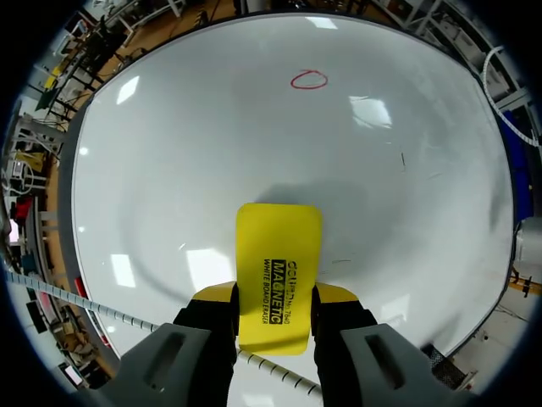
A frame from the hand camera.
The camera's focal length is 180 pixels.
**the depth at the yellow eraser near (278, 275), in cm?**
The depth is 9.6 centimetres.

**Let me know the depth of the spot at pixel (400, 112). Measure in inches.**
Around 5.0 inches.

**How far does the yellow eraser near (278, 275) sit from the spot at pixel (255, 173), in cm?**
About 7.5 centimetres apart.

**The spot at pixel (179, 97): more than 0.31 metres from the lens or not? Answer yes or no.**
No.

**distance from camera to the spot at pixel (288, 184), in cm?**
It's about 13.1 centimetres away.

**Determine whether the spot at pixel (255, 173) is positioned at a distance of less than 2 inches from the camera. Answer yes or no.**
No.

